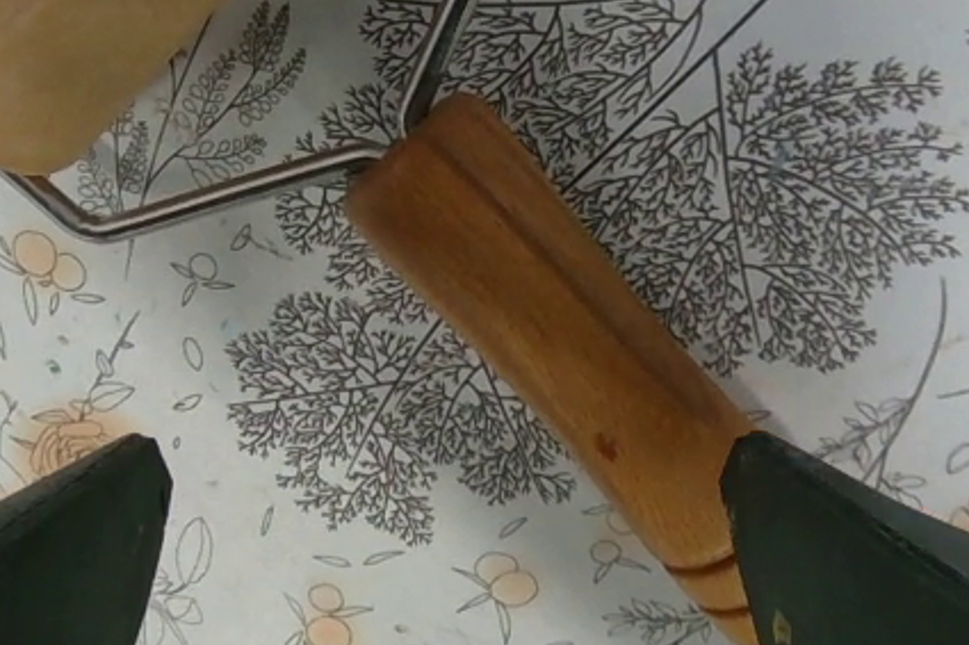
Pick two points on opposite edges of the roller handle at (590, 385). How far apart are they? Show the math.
Actual size ≈ 2.5 cm
Edges: (548, 424), (661, 322)
Size in the image = √((661 − 548)² + (424 − 322)²) = 152 px
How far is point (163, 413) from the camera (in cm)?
21.0
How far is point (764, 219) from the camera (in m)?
0.17
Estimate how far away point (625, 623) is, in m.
0.21
